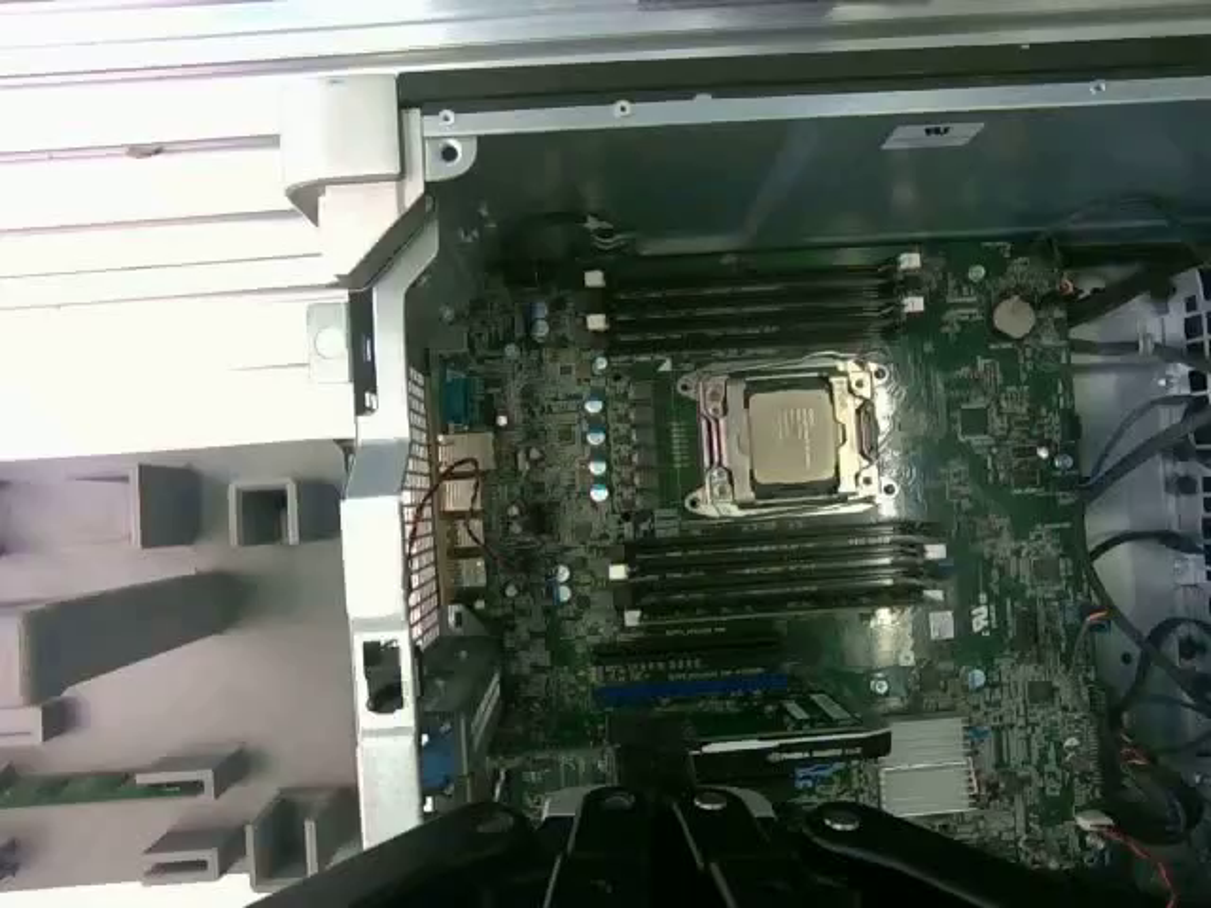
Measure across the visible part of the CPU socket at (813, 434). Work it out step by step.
Physical size ≈ 8.4 cm
Endpoints: (700, 442), (876, 431)
Size in pixels = √((876 - 700)² + (442 - 431)²) = 176 px
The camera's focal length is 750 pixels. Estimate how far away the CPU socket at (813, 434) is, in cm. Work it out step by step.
Distance = focal length × physical size / size in pixels = 750 × 8.4 / 176 = 35.8 cm
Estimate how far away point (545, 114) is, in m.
0.214
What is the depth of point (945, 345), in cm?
36.2
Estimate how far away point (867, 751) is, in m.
0.288
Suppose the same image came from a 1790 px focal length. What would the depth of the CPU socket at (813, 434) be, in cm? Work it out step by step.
Distance = focal length × physical size / size in pixels = 1790 × 8.4 / 176 = 85.4 cm
